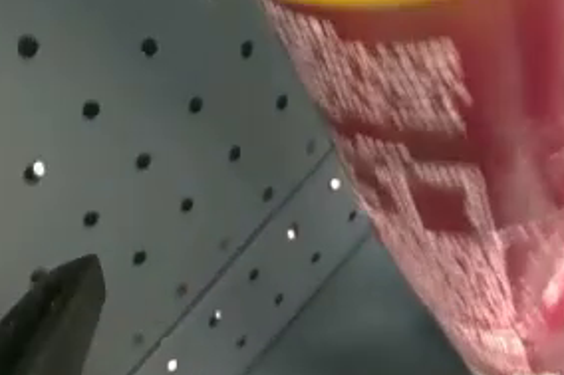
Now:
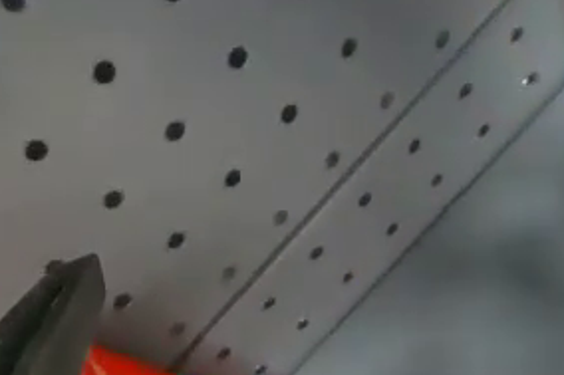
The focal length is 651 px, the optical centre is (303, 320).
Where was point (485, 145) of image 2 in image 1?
[318, 270]
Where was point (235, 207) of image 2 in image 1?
[96, 333]
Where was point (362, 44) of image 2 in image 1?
[199, 201]
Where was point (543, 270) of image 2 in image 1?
[366, 374]
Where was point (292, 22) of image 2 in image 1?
[137, 189]
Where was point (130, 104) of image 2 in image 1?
out of view
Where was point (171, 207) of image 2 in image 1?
hidden
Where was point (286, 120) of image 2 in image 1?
[138, 261]
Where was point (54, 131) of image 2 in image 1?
out of view
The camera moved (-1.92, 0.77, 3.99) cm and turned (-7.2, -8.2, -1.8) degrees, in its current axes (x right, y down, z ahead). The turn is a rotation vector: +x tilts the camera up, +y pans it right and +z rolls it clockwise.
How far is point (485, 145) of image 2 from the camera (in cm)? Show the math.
In image 1: (318, 270)
Lens distortion: small
With the camera's turn undone = (318, 270) rotated by (7.2, 8.2, 1.8) degrees = (416, 187)
Shift in x = 416 − 485 = -69 px
Pixels from centre = 416 − 303 = 113 px
Depth = (focal length × move right − pixels from centre × move ahead) ÷ shift = (651 × (-1.92) − 113 × 3.99) ÷ (-69) = (-1249.92 − 450.87) ÷ (-69) = -1700.79 ÷ (-69) = 24.6 cm
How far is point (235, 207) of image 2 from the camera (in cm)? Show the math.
In image 1: (96, 333)
Lens distortion: small
With the camera's turn undone = (96, 333) rotated by (7.2, 8.2, 1.8) degrees = (195, 247)
Shift in x = 195 − 235 = -40 px
Pixels from centre = 195 − 303 = -108 px
Depth = (focal length × move right − pixels from centre × move ahead) ÷ shift = (651 × (-1.92) − (-108) × 3.99) ÷ (-40) = (-1249.92 − (-430.92)) ÷ (-40) = -819 ÷ (-40) = 20.5 cm
